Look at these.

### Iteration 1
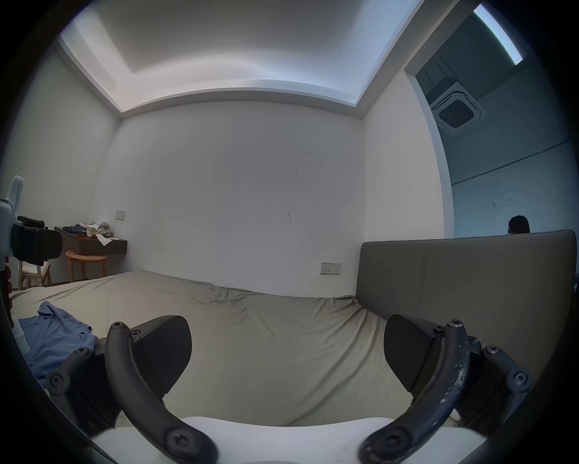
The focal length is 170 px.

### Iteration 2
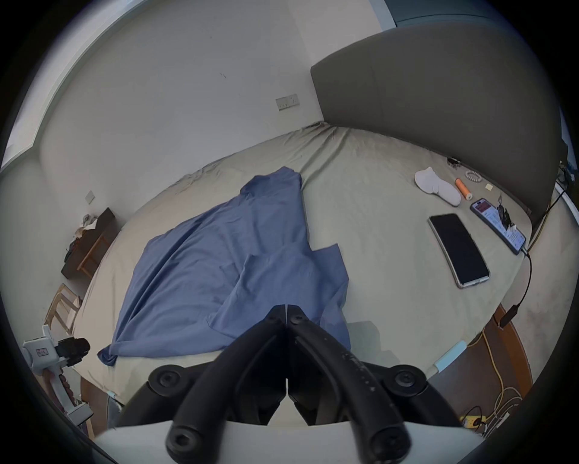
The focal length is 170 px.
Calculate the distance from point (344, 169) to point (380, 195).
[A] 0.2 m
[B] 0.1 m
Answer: A
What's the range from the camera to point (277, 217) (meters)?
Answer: 0.4 m
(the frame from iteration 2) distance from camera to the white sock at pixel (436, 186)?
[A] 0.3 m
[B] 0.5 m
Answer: A
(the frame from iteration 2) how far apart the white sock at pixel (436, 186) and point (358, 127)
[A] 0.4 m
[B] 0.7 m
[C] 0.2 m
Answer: B
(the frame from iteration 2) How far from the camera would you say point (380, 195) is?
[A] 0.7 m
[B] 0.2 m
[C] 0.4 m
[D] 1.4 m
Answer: C
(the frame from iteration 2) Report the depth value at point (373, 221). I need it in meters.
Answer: 0.3 m
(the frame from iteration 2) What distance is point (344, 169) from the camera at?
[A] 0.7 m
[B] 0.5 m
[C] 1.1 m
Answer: B
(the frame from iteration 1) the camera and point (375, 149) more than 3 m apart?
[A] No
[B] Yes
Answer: A
